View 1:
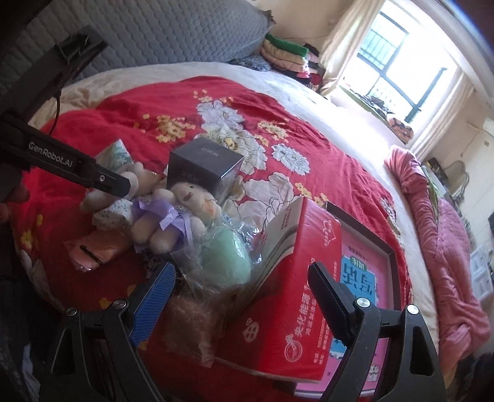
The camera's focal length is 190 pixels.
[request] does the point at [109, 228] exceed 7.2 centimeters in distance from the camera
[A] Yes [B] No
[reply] [A]
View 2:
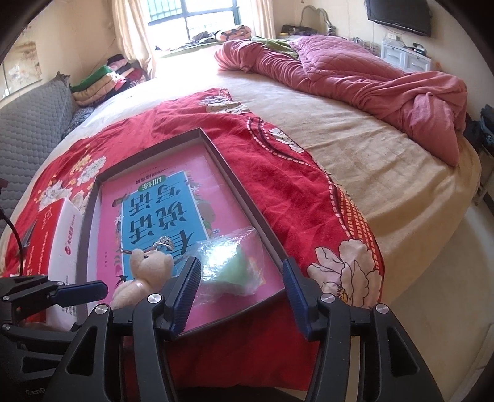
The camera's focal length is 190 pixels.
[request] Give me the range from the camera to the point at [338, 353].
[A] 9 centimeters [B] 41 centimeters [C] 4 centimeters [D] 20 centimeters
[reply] [C]
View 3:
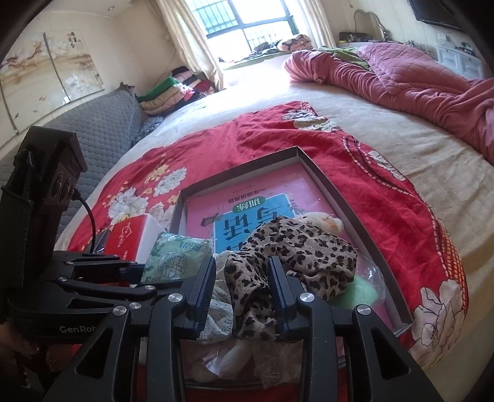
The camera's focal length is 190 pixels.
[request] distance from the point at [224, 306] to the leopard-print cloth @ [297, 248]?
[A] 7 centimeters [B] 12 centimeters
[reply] [A]
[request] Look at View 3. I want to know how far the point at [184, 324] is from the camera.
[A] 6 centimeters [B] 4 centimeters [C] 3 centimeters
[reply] [A]
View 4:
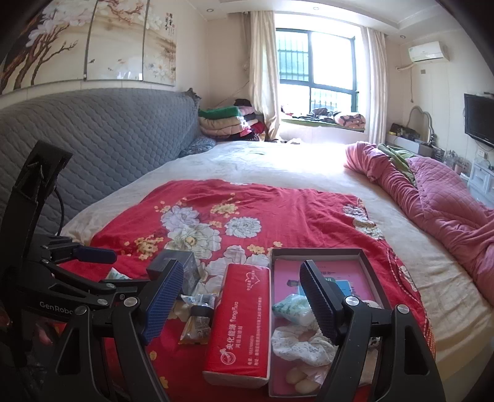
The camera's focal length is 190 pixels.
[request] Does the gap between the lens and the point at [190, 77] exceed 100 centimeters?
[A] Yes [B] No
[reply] [A]
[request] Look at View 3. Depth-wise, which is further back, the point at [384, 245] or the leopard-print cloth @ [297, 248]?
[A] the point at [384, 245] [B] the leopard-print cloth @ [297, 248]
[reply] [A]
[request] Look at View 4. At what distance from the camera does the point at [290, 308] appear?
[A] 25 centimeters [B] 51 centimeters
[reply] [A]
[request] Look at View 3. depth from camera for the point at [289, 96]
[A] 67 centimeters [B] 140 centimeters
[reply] [A]
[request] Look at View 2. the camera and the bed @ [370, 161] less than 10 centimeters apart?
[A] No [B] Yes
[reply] [A]
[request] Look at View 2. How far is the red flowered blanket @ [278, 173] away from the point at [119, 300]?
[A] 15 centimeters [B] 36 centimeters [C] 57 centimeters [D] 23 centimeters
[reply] [D]
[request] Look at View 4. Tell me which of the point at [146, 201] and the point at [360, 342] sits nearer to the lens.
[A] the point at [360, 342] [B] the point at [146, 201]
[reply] [A]
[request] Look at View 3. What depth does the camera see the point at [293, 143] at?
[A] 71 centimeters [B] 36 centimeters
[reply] [B]
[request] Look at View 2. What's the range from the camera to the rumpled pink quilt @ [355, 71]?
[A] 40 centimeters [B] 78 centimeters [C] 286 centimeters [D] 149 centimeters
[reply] [A]
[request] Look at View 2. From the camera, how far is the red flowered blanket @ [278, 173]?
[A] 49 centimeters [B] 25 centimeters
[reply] [B]
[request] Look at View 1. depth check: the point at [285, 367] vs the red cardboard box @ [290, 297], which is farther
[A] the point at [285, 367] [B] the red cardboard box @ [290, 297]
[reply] [B]
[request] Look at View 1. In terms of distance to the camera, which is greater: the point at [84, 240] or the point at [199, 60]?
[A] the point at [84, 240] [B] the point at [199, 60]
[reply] [B]
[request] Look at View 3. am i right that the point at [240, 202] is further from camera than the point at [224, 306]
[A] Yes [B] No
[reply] [A]
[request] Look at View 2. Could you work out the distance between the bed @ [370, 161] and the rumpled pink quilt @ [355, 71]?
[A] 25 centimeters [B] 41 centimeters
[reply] [B]
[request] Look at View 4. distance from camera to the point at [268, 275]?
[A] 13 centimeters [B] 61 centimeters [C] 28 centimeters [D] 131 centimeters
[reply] [C]
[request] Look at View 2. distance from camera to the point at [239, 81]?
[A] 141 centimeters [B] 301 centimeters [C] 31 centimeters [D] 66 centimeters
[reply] [D]
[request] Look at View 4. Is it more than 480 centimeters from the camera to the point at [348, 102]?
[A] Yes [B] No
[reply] [B]
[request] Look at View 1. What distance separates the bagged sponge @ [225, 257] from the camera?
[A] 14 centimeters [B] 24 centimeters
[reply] [A]
